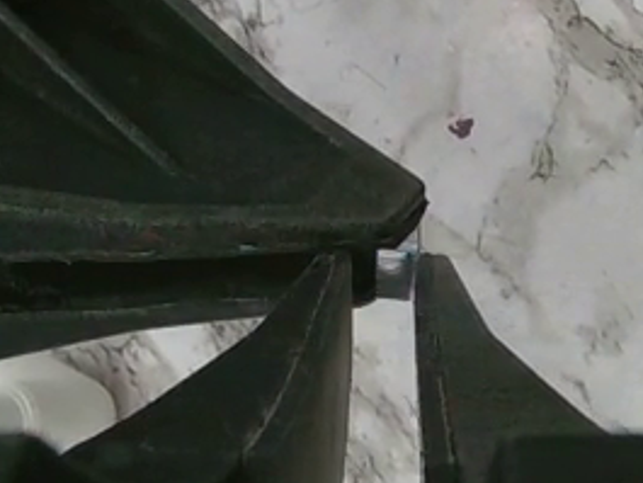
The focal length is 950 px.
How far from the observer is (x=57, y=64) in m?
0.14

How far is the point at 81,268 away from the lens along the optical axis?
0.495ft

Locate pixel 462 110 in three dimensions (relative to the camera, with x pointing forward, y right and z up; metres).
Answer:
(0.334, 0.050, 0.047)

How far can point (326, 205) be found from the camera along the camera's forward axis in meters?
0.14

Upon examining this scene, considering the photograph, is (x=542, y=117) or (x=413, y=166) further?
(x=413, y=166)

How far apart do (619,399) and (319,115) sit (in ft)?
0.64

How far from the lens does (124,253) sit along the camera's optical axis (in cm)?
13.9

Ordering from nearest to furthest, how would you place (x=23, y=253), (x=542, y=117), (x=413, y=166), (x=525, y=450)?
(x=525, y=450) → (x=23, y=253) → (x=542, y=117) → (x=413, y=166)

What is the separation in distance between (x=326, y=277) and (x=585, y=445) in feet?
0.33

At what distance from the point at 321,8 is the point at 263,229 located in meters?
0.24

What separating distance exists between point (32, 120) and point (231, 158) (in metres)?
0.03

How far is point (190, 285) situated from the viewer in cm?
15.4

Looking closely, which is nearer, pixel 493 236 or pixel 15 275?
pixel 15 275

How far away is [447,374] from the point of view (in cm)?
9.6

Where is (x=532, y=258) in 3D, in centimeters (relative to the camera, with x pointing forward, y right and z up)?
(32.0, 7.2, -0.6)

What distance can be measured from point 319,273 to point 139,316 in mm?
34

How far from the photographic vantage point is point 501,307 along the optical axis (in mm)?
327

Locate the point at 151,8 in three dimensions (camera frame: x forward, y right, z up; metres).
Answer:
(0.156, -0.027, 0.038)

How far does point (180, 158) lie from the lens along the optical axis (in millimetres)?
143

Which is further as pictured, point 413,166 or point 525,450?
point 413,166

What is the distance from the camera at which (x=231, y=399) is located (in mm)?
92

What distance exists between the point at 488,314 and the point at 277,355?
233mm

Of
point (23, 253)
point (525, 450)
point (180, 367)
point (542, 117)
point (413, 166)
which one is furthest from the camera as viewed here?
point (180, 367)
